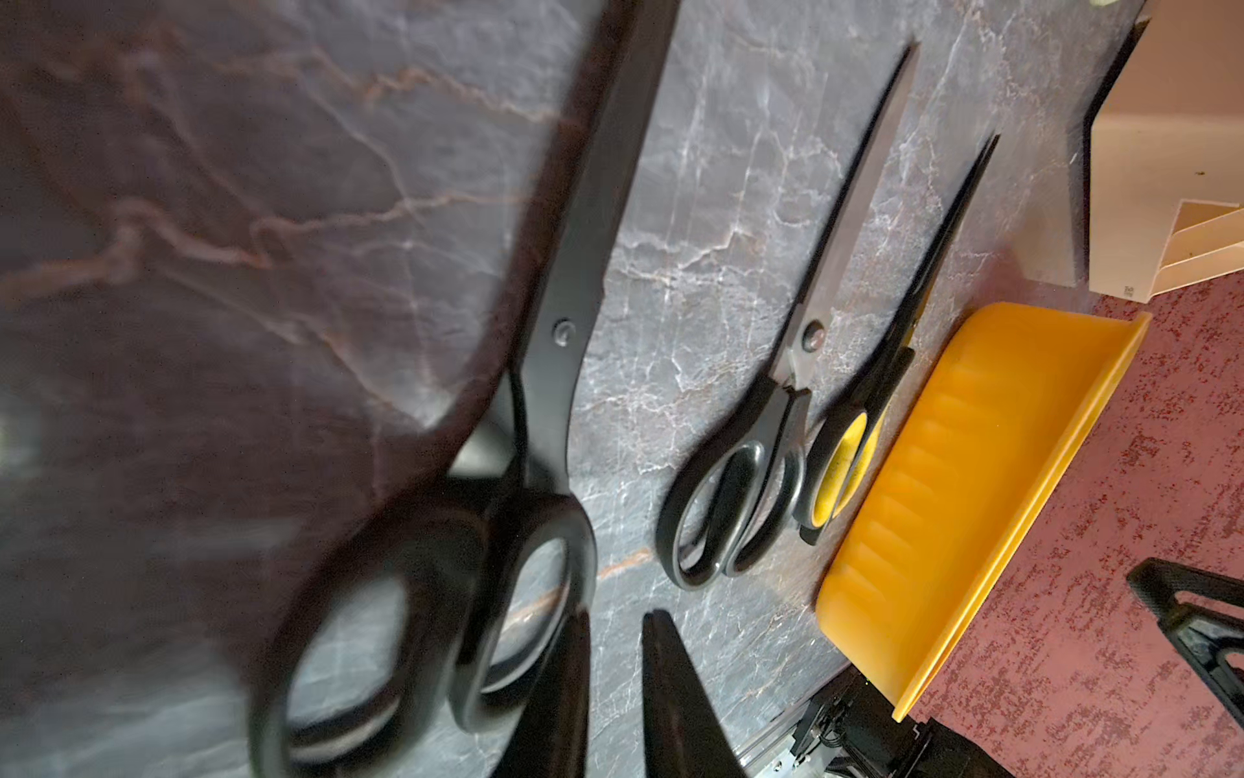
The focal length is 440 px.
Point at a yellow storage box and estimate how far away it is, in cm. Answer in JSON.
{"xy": [1030, 368], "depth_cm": 21.4}
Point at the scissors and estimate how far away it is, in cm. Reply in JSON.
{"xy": [451, 539], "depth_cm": 8.4}
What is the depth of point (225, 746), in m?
0.081
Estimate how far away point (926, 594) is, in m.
0.230
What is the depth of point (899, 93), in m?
0.127
